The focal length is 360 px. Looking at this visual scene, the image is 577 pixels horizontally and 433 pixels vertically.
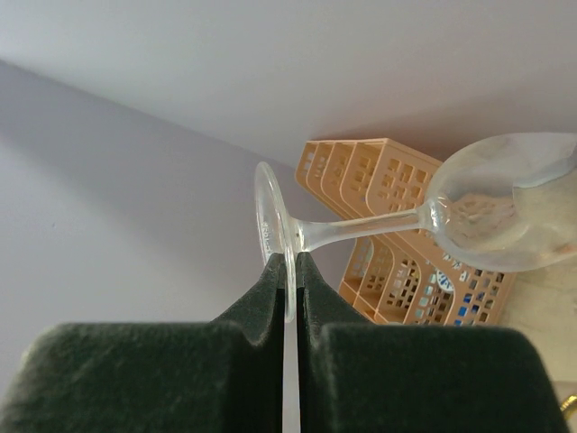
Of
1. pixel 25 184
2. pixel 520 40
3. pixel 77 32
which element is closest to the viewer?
pixel 520 40

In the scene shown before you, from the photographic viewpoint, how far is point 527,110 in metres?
0.463

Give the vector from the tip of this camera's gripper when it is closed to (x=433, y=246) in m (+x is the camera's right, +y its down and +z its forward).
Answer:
(0.181, 0.017, 0.308)

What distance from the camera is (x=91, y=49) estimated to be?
1.838 ft

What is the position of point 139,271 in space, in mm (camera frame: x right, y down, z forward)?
(-329, 107, 748)

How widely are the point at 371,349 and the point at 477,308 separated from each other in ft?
1.792

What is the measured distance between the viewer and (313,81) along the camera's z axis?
51.7cm

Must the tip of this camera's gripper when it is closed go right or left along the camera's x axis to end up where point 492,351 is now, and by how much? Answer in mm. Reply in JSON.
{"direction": "right", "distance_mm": 20}

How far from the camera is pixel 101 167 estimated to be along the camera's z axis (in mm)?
729

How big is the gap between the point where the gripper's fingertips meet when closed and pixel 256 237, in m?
0.691

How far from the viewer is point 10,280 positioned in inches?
26.50

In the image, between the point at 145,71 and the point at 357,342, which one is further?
the point at 145,71

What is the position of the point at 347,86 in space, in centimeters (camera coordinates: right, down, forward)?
(7.6, -19.4, 50.8)

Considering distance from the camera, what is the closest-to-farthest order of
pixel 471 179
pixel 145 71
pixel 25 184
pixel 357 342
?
pixel 357 342 < pixel 471 179 < pixel 145 71 < pixel 25 184

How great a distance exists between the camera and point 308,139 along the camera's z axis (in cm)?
70.9

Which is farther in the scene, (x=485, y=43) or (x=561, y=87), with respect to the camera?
(x=561, y=87)

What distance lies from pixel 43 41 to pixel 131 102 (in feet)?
0.577

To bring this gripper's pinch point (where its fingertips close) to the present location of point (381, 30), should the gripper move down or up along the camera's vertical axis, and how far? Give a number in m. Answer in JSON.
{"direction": "up", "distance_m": 0.229}

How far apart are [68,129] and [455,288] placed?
768mm

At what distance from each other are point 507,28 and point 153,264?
717 mm

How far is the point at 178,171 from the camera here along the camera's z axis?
2.560 ft

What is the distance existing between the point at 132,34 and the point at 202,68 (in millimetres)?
104

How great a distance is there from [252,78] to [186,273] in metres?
0.446

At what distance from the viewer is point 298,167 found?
71.9cm

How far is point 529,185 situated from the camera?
0.157 meters

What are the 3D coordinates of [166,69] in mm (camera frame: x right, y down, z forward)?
(-208, -246, 571)

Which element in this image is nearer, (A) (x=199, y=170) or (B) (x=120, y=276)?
(B) (x=120, y=276)
